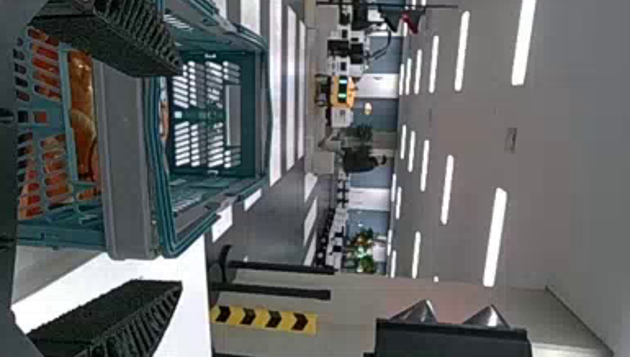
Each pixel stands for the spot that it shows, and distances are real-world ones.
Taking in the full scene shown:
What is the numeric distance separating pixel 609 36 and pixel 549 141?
3.149 feet

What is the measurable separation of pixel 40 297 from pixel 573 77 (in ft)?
11.577

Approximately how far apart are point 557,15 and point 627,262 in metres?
2.199

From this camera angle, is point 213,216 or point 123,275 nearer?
point 213,216

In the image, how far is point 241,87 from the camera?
50.9cm

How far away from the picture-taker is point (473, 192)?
5.021 m

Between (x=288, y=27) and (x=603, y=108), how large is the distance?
3610 mm

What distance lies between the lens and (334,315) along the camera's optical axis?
259.5 centimetres

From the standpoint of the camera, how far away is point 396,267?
33.535 feet

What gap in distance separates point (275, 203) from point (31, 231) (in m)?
4.340

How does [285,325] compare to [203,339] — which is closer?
[203,339]

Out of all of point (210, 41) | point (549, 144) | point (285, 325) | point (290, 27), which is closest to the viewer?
point (210, 41)

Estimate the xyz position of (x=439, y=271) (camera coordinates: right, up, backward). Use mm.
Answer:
(2323, -1732, -6624)

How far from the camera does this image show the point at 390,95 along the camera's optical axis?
11.194 meters

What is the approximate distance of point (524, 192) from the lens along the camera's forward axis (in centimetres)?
353.1

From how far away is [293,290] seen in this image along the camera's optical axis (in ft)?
8.089

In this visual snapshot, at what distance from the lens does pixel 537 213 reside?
3.249m

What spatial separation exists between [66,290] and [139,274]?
149 millimetres

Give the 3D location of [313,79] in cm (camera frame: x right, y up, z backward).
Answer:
(-3.3, 191.6, -686.2)

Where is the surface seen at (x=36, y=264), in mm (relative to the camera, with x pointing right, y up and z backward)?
(-259, -80, -326)

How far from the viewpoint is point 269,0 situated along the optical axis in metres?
3.739

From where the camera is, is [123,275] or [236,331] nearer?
[123,275]

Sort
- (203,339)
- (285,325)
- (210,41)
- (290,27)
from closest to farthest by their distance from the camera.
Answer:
(210,41), (203,339), (285,325), (290,27)
